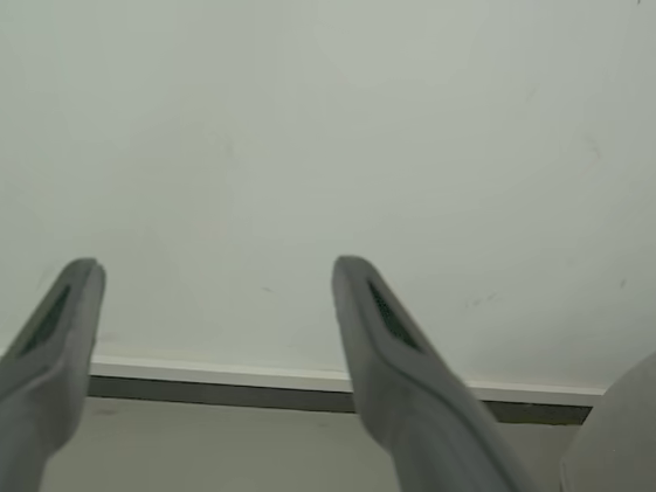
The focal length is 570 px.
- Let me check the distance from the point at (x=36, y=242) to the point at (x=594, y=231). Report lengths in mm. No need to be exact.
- 704 mm
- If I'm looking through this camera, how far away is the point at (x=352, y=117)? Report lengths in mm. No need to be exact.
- 651 mm
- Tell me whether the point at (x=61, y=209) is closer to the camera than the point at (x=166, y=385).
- yes
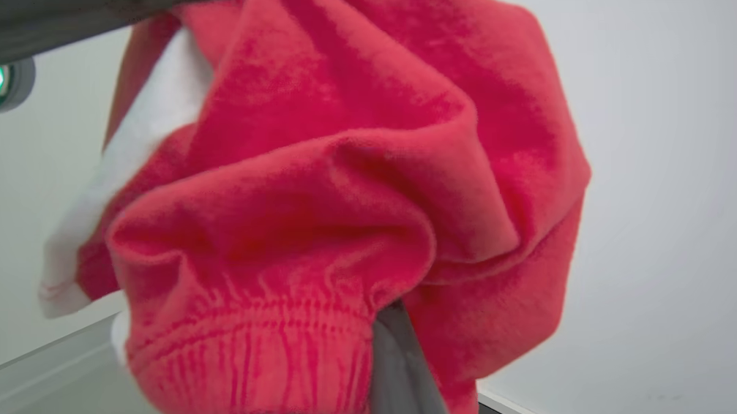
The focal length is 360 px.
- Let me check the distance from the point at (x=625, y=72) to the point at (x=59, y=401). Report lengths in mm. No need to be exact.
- 1065 mm
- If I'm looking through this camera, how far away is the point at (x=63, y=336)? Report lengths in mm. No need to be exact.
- 639 mm
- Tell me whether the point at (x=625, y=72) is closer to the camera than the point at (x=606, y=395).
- yes
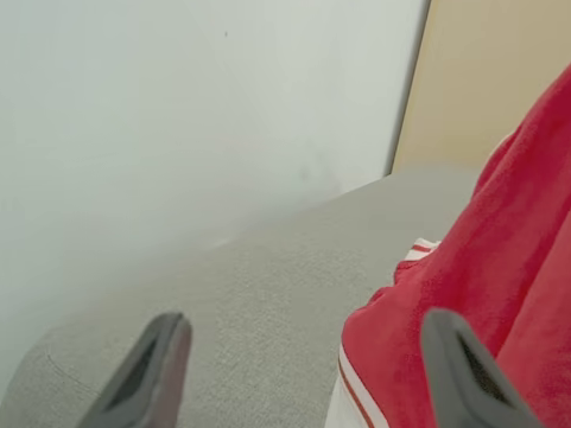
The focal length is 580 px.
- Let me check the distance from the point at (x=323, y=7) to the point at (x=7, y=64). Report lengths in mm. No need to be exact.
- 697 mm
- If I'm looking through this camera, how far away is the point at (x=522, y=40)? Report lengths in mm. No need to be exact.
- 1420 mm
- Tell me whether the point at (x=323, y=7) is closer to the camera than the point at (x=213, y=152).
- no
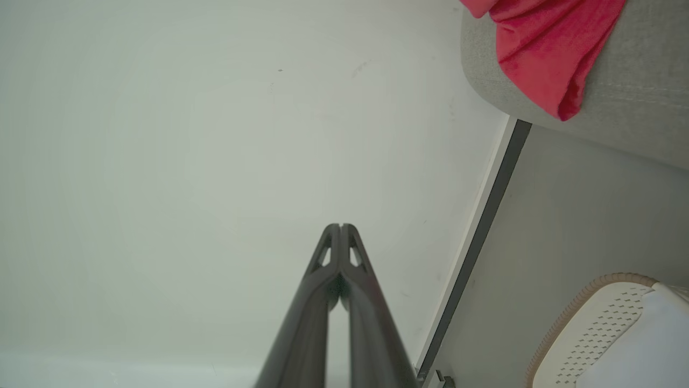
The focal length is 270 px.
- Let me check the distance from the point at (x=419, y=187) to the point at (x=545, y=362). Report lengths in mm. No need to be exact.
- 429 mm
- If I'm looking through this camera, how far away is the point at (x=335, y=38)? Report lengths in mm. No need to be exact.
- 518 mm
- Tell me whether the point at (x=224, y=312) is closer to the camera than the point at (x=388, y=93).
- no
